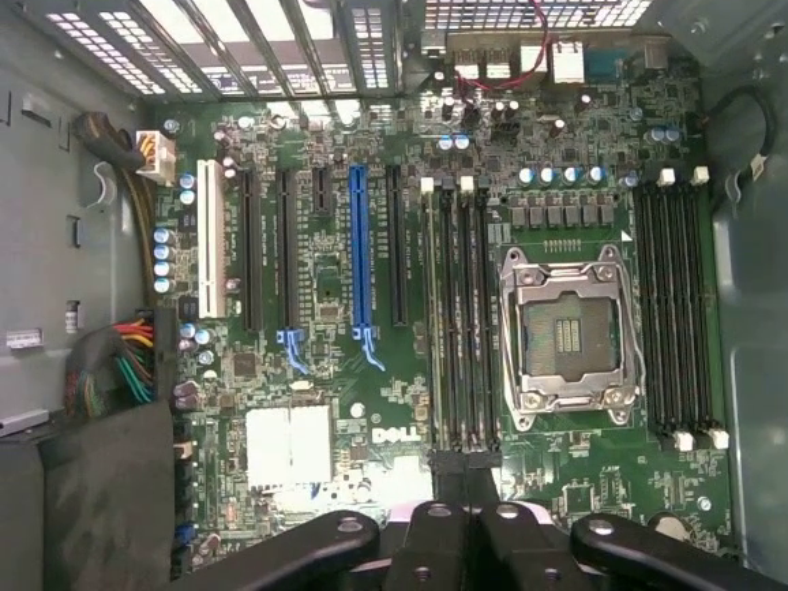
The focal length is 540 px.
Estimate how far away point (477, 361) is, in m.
0.301
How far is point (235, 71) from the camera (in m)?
0.272
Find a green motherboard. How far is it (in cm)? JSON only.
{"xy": [319, 393], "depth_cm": 29.5}
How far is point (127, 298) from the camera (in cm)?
27.9
